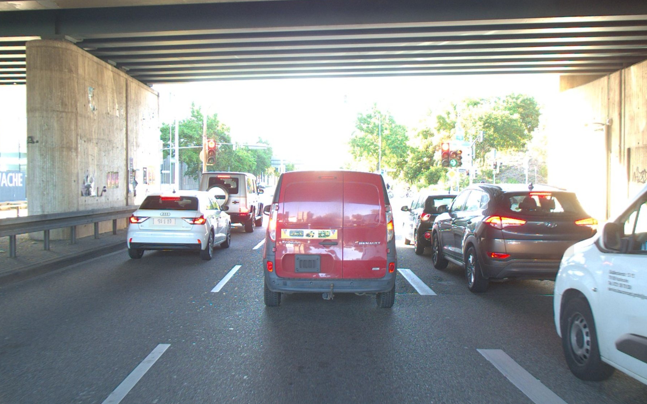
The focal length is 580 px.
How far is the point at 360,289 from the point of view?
7.24 metres

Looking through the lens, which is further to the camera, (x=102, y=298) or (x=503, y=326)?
(x=102, y=298)

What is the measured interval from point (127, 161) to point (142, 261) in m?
7.63

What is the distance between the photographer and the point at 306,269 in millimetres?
7306

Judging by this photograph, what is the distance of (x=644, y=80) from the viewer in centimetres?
1554

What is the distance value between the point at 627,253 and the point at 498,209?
433cm

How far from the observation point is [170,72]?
19773 millimetres

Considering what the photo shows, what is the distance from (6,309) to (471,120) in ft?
228

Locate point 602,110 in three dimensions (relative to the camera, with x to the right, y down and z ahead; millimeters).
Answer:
(8595, -2693, 17896)

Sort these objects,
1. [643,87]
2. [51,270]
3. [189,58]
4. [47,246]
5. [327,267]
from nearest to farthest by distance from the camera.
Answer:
[327,267] → [51,270] → [47,246] → [643,87] → [189,58]

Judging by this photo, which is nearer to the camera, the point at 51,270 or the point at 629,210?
the point at 629,210

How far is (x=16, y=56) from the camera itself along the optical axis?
56.9 feet

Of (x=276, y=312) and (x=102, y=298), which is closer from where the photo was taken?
(x=276, y=312)

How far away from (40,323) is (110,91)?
11829mm

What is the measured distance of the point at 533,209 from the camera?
8.54 m

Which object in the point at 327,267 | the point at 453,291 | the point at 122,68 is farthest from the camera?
the point at 122,68

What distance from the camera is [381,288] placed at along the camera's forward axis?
7.29 m

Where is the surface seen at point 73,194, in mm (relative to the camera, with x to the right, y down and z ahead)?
(-6280, -172, 14679)

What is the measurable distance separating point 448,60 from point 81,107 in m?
10.9

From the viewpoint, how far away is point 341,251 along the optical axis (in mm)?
7277

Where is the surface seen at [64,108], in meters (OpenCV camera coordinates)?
(-6.42, -2.22, 14.44)

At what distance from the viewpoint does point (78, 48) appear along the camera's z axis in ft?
48.8

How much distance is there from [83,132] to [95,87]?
155 cm
